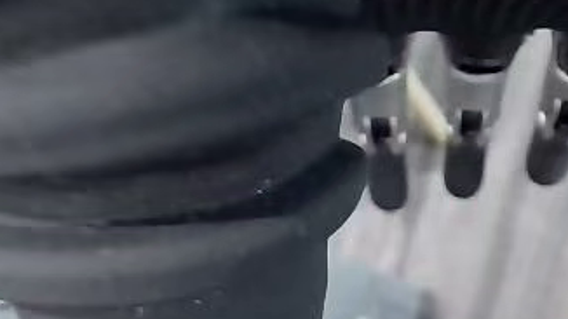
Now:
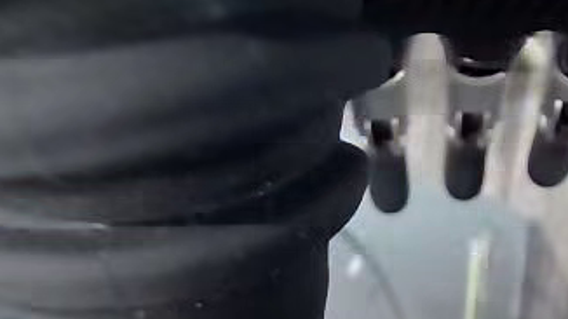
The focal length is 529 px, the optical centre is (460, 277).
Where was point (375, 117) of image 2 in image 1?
on the gripper
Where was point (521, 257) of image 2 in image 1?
out of view
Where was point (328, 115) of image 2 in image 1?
on the gripper
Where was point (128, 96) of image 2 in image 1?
on the gripper
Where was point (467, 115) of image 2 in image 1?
on the gripper
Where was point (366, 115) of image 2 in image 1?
on the gripper
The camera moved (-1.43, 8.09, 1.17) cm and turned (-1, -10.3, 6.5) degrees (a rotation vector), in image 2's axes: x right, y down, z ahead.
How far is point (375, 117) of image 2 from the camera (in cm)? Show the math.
Match in image 1: it moves with the camera, so can't triangulate
Depth by eye ≈ 15.0 cm
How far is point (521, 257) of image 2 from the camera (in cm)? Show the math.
Match in image 1: out of view, so can't triangulate
Depth by eye ≈ 56.3 cm
